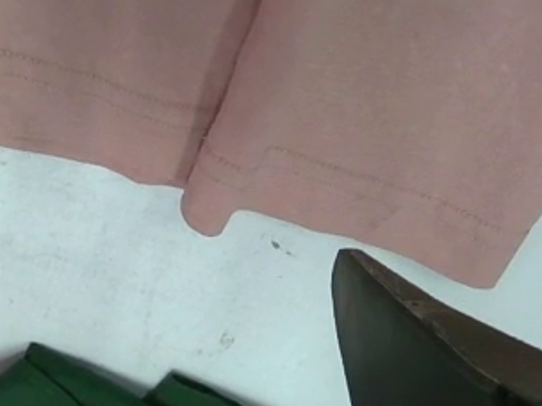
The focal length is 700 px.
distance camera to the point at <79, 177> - 233mm.
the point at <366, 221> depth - 250mm.
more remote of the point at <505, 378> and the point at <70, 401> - The point at <70, 401>.
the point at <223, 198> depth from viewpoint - 231mm.
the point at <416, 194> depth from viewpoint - 245mm.
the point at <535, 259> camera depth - 278mm.
